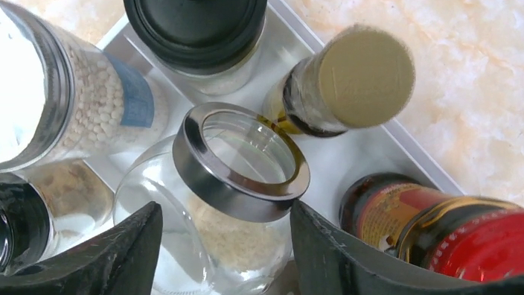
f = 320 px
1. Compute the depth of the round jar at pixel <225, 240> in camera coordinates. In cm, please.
Along the camera's viewing axis, the round jar at pixel <225, 240> is 14.6 centimetres out.
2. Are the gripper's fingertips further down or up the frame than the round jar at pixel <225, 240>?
In the frame, the gripper's fingertips appear further up.
